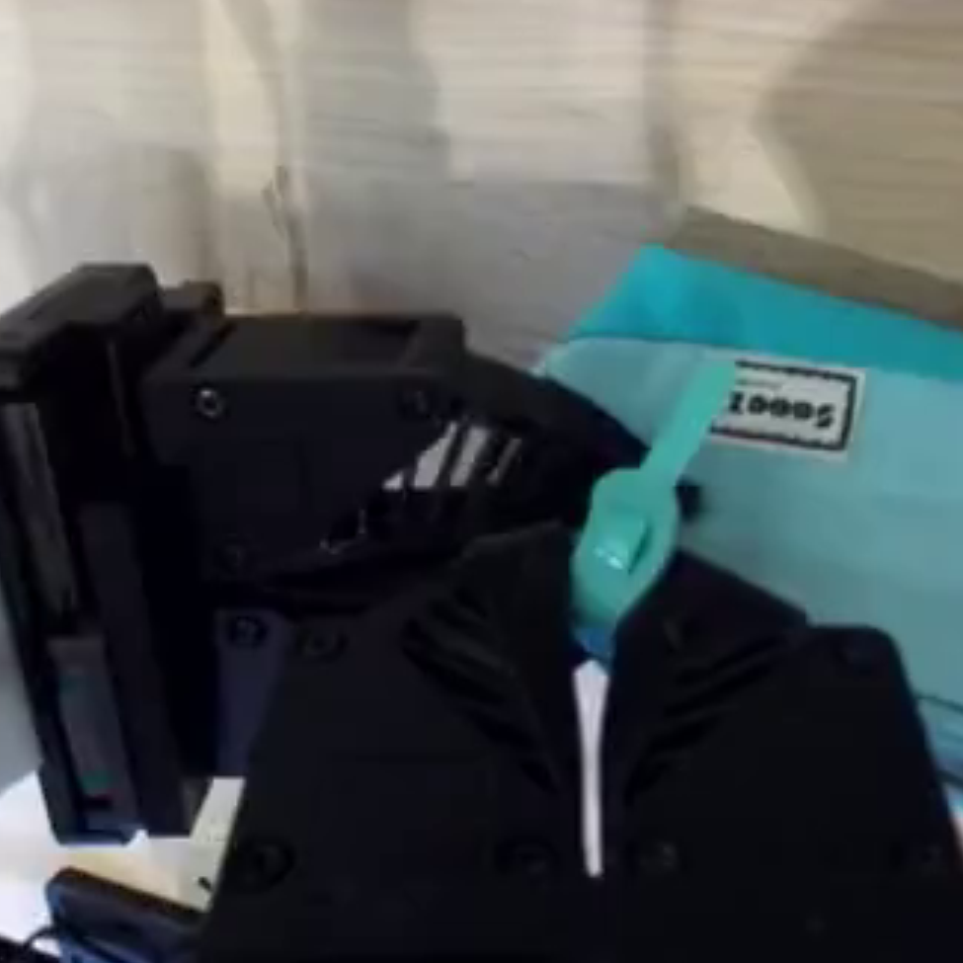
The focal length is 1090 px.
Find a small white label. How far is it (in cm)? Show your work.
Position in the image: (789, 410)
Edge pixels: (729, 396), (855, 415)
Span in pixels = sqrt((855 - 729)**2 + (415 - 396)**2) = 127 px
Real span ~ 2.5 cm
Distance = focal length * real span / span in pixels = 1090 * 2.5 / 127 = 21.5 cm
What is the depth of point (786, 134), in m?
0.260
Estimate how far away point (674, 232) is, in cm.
27.9
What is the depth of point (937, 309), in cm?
26.7
